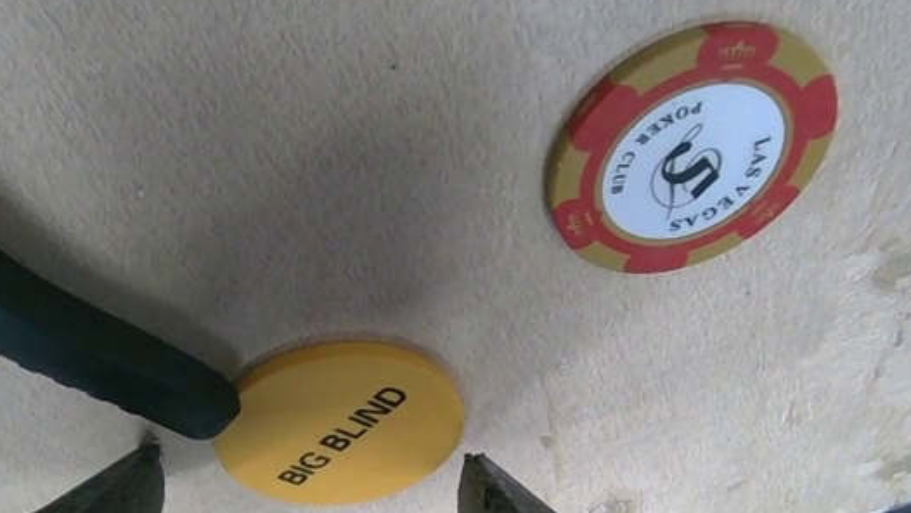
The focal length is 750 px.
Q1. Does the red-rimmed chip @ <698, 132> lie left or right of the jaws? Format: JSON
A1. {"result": "right"}

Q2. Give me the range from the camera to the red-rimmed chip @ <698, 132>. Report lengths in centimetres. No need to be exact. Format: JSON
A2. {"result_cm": 10}

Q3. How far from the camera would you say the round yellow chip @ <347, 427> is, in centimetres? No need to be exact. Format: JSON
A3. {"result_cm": 14}

